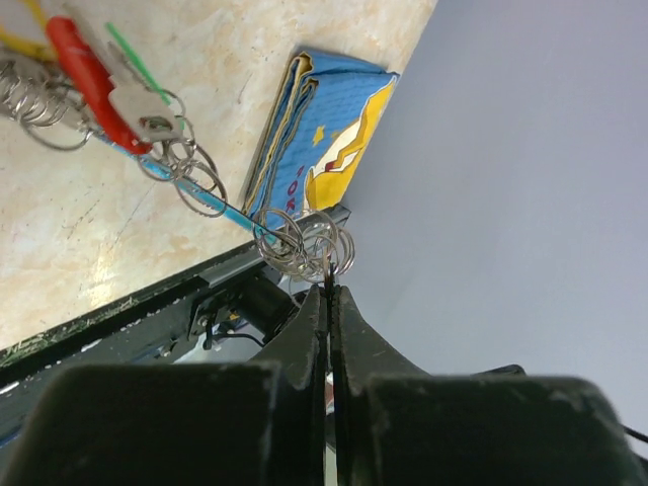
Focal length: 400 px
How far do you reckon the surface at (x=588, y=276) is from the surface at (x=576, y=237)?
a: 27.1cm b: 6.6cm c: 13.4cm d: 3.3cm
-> b
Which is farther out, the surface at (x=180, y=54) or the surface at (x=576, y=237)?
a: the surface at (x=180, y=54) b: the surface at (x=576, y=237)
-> b
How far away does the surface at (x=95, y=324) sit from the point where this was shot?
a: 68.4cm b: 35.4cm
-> b
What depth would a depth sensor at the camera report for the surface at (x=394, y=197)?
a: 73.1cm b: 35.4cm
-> a
